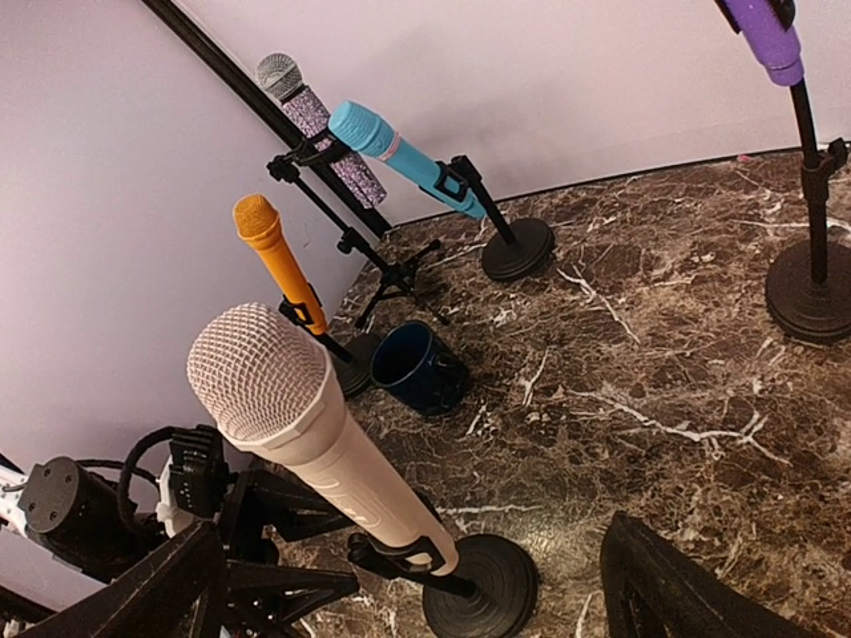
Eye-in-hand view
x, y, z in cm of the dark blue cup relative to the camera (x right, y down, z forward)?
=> (2.1, 7.1, 49.5)
